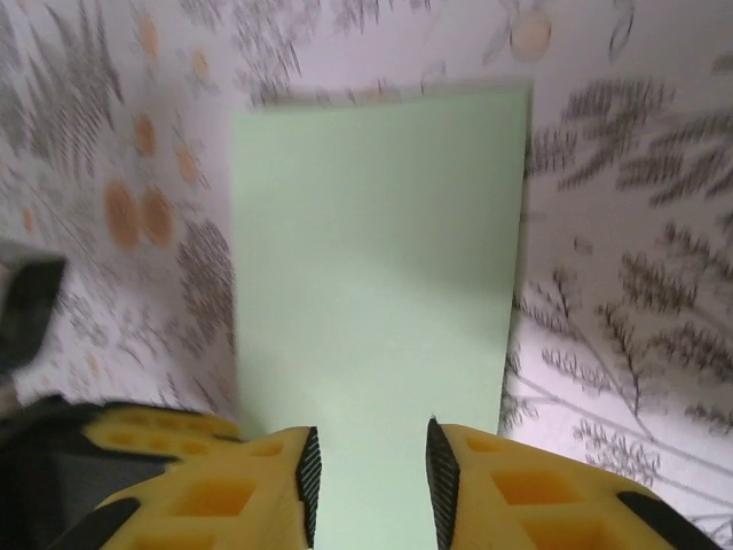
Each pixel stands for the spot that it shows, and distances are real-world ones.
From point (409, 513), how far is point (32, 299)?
14.8 cm

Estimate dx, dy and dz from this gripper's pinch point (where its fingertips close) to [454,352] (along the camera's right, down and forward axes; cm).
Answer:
(2.3, -1.3, 3.6)

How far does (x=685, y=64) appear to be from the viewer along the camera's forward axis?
8.4cm

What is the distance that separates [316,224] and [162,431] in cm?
9.5

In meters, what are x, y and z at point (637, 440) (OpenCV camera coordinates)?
(0.062, 0.038, 0.103)

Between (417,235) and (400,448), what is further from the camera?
(400,448)

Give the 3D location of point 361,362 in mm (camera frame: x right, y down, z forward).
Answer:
(-3, 30, 153)

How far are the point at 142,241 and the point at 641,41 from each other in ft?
0.764

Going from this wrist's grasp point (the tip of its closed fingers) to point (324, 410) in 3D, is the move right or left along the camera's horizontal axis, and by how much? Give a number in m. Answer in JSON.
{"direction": "left", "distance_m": 0.018}

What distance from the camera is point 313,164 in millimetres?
149

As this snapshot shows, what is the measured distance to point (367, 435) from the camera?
159 mm

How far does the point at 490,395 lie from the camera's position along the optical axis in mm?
124

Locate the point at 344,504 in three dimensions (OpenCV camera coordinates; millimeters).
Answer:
(-10, 90, 175)

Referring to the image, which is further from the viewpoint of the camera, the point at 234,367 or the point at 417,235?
the point at 234,367

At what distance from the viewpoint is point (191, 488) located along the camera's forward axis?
0.066 meters

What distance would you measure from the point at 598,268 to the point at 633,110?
3.4 centimetres

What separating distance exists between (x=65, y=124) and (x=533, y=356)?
0.300 m

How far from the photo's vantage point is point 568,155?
10.0 centimetres

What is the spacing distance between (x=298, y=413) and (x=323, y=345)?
0.037 metres

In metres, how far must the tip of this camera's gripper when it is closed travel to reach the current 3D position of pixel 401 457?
0.064

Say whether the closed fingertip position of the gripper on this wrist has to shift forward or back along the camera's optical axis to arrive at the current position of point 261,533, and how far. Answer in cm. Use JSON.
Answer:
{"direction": "back", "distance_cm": 3.8}

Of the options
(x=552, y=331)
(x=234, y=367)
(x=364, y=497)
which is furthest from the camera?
(x=234, y=367)

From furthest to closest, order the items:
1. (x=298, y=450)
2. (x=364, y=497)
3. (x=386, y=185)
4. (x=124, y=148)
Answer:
(x=124, y=148) → (x=364, y=497) → (x=386, y=185) → (x=298, y=450)

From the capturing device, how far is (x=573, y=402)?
0.110 metres

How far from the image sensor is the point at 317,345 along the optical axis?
0.165 metres

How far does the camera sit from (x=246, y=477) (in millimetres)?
69
